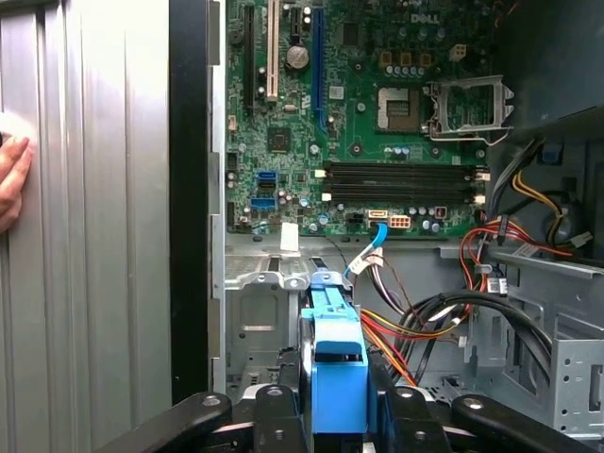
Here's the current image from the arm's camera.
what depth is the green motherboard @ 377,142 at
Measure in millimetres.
Around 347 millimetres.
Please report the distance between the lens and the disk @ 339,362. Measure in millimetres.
140 millimetres from the camera.
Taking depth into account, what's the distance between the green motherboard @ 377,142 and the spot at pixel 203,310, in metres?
Around 0.233 metres, point to point.
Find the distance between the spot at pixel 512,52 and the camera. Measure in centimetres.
Around 32.5 centimetres.
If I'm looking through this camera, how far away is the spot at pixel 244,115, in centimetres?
About 33.8 centimetres from the camera.
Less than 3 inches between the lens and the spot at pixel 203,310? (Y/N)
N
